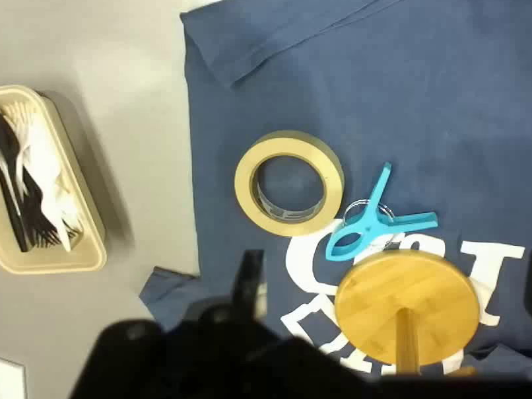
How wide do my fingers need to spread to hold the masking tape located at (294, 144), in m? The masking tape located at (294, 144): about 0.116 metres.
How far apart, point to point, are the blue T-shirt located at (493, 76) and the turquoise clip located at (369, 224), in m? About 0.182 metres apart.
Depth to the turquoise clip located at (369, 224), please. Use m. Depth: 0.501 metres.
